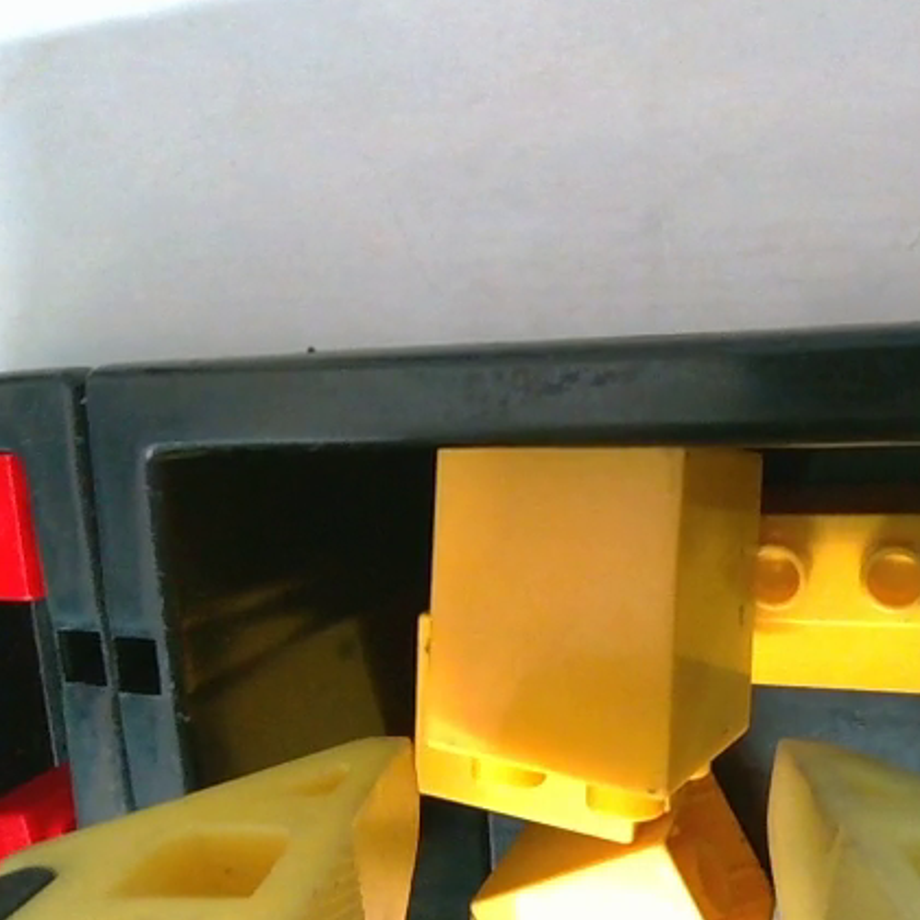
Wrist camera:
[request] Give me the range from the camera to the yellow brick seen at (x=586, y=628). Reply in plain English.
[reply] It's about 9.7 centimeters away.
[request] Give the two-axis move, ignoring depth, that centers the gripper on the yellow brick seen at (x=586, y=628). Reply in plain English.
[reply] I'd say 0.1 centimeters to the left and 1.3 centimeters up.
